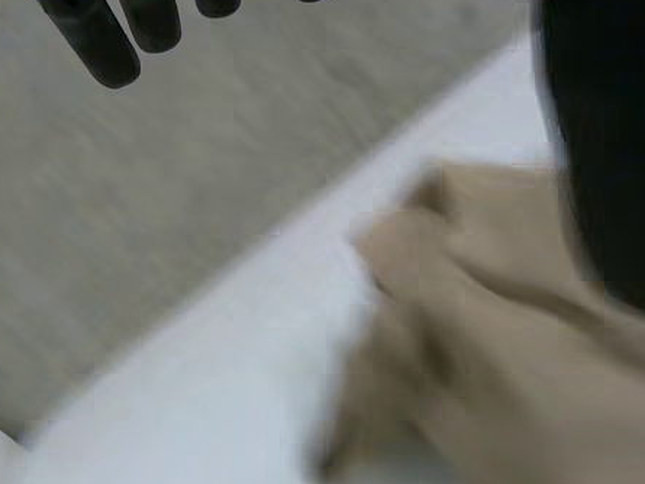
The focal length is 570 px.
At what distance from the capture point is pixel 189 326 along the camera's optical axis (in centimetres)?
67.5

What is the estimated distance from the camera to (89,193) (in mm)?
645

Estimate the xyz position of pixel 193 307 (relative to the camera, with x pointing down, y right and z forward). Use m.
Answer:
(0.080, -0.158, 0.703)

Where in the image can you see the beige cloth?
[557, 400]

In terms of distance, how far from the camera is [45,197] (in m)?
0.630

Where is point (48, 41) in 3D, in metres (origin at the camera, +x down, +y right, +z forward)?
(-0.210, -0.287, 0.585)

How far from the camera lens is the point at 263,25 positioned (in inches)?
25.66

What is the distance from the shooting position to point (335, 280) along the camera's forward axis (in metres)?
0.584

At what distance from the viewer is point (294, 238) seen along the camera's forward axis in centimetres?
69.6

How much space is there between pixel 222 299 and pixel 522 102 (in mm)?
410

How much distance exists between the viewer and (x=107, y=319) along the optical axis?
69.5 cm

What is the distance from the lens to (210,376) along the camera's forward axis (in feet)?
1.933

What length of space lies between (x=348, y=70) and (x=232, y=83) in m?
0.146

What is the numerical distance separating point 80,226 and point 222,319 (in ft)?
0.640

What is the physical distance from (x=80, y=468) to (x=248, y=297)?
0.244 metres
